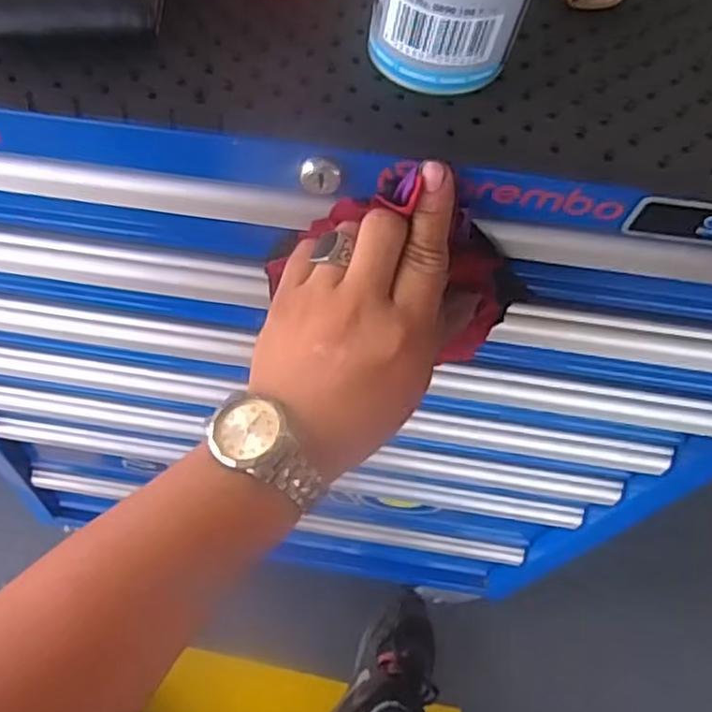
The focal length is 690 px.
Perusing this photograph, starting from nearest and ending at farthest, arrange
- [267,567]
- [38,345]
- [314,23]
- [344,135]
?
[344,135] → [314,23] → [38,345] → [267,567]

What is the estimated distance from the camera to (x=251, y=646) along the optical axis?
1046mm

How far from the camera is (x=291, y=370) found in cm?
33.7

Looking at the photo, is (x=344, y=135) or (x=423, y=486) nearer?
(x=344, y=135)

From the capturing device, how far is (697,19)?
1.235 ft

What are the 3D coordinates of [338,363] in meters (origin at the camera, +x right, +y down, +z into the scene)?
(-0.010, 0.004, 0.327)

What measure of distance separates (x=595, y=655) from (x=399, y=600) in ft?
0.991

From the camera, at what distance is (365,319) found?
0.321 meters

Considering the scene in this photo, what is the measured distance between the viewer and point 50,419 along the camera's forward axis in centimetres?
68.1

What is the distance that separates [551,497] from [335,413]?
1.420ft

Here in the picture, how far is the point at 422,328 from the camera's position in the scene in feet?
1.082

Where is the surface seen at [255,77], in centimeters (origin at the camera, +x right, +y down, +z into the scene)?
(-4.8, -12.9, 31.8)

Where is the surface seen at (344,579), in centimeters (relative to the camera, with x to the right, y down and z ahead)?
(-2.4, 34.4, 105.9)

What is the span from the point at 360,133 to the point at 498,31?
0.226 feet

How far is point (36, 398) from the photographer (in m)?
0.646

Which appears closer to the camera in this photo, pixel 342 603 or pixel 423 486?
pixel 423 486

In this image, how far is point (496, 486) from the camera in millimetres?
726

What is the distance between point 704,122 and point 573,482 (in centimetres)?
40.3

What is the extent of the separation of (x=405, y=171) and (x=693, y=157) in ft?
0.400

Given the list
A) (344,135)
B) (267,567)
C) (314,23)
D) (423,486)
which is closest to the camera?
(344,135)

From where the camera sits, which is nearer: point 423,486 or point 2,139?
point 2,139

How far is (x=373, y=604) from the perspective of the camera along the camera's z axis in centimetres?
106.0

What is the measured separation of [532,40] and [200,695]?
0.984 metres
